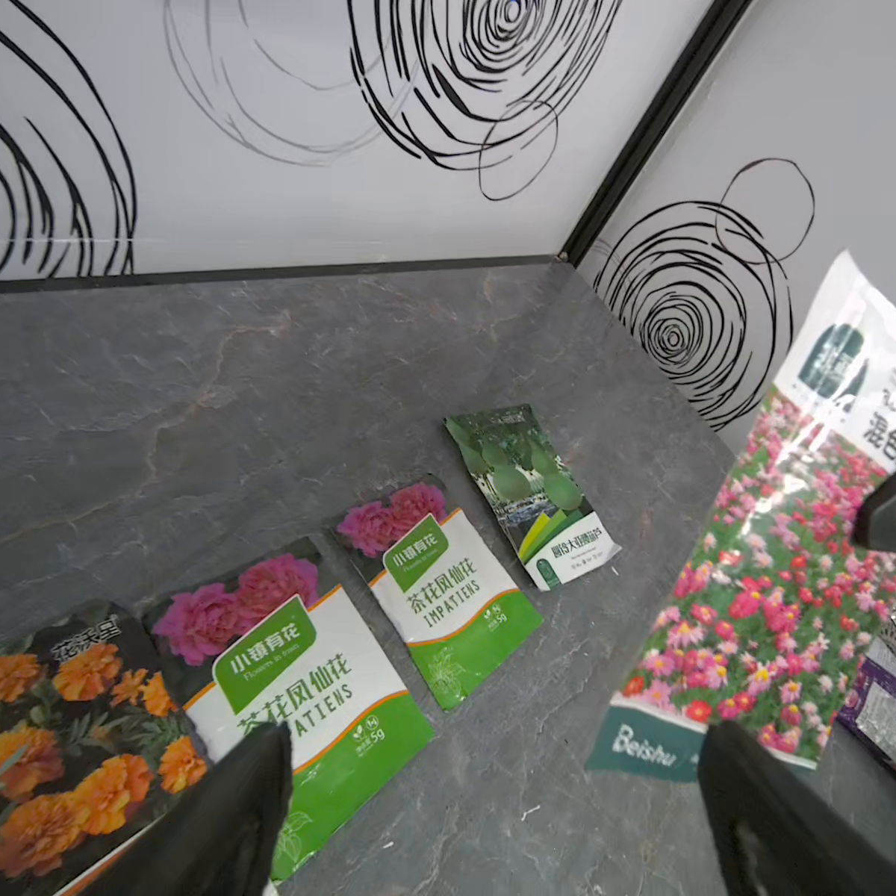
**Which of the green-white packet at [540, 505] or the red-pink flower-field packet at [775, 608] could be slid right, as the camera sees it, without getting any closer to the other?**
the red-pink flower-field packet

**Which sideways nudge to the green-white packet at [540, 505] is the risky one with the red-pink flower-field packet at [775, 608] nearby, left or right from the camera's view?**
right

